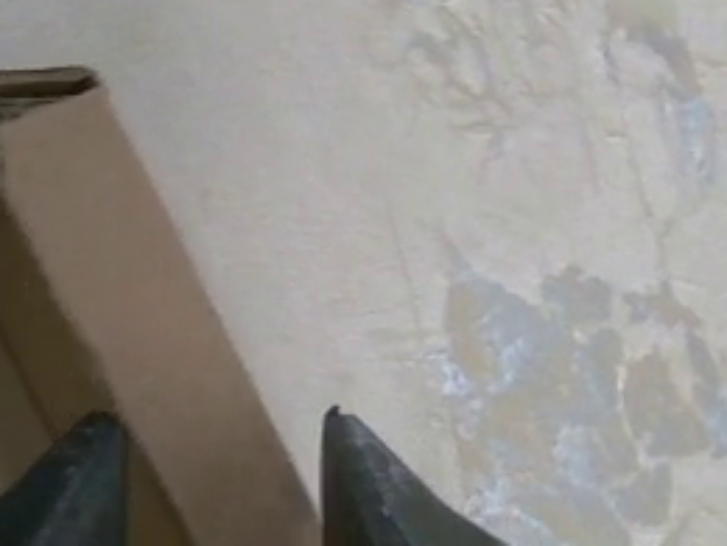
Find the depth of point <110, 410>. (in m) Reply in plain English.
The distance from the camera to point <110, 410> is 0.14 meters.
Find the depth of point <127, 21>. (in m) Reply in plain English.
The distance from the camera to point <127, 21> is 0.23 meters.
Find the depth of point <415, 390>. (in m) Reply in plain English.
The distance from the camera to point <415, 390> is 0.25 meters.
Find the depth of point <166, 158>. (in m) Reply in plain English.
The distance from the camera to point <166, 158> is 0.23 meters.
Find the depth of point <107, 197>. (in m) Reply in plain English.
The distance from the camera to point <107, 197> is 0.14 meters.
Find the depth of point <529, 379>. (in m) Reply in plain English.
The distance from the camera to point <529, 379> is 0.27 meters.
